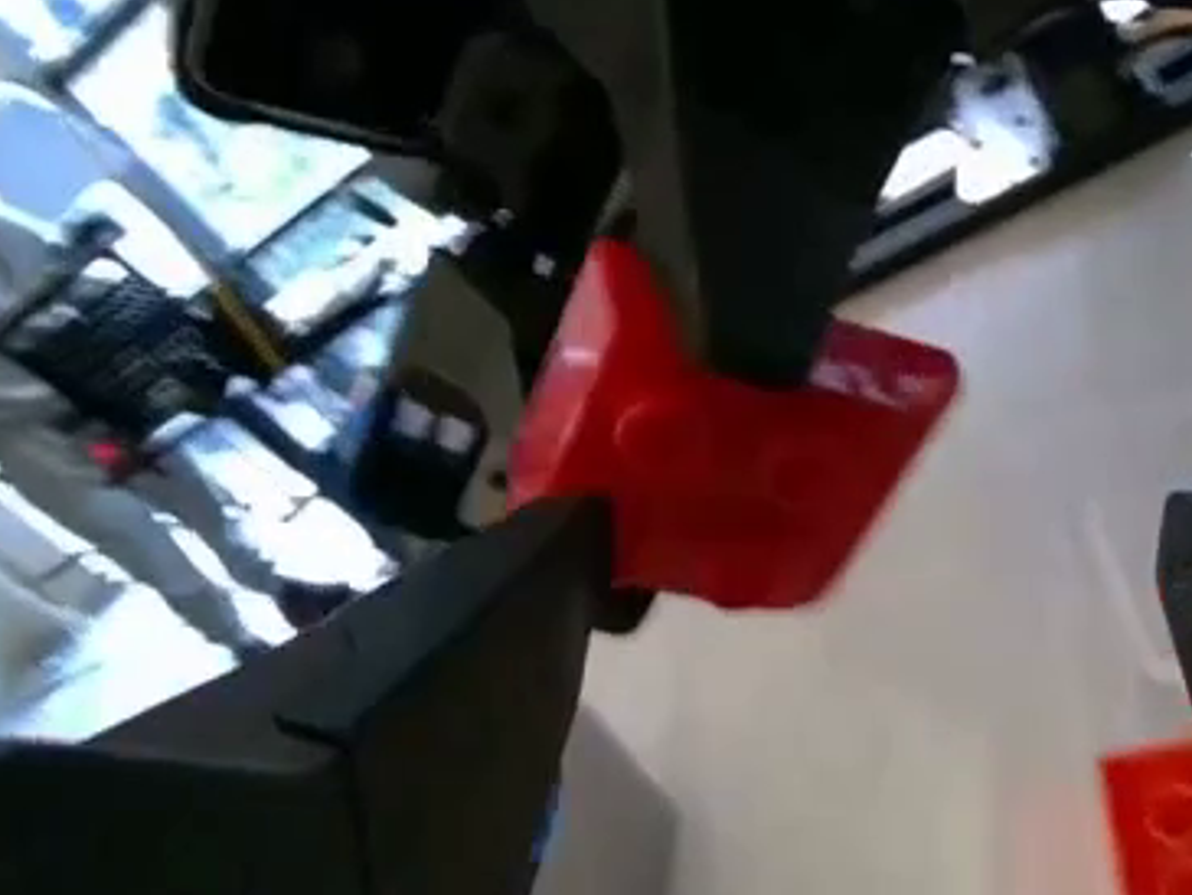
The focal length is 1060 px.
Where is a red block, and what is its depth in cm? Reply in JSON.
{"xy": [746, 471], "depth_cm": 10.9}
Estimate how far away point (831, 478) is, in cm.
11.2
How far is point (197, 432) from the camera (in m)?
2.376
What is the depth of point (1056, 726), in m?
0.334
